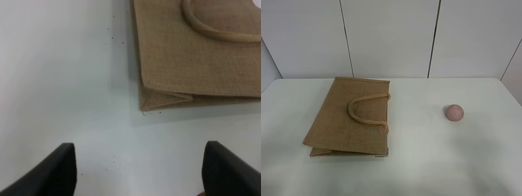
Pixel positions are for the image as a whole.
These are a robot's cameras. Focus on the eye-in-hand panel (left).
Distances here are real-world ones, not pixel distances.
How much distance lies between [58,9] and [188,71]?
1.059ft

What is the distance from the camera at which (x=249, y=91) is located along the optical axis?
1.224 ft

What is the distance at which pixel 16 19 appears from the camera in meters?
0.520

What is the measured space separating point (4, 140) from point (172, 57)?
290mm

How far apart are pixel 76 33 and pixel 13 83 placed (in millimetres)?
154

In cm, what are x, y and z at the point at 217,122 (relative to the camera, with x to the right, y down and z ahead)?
(13.7, 4.2, 39.5)

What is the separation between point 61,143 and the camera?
37.8 cm

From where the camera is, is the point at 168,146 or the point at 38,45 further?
the point at 38,45

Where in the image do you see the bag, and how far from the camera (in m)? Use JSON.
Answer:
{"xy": [195, 61], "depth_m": 0.403}

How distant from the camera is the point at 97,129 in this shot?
390mm

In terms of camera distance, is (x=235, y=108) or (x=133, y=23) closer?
(x=235, y=108)

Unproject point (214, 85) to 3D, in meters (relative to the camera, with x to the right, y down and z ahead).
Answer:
(0.125, -0.016, 0.376)

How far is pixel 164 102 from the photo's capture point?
1.270ft

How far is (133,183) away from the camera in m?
0.350

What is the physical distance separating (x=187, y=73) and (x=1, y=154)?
305mm

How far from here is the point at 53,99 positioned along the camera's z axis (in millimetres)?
419

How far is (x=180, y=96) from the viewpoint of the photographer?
0.378 metres

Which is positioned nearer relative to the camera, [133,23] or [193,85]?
[193,85]
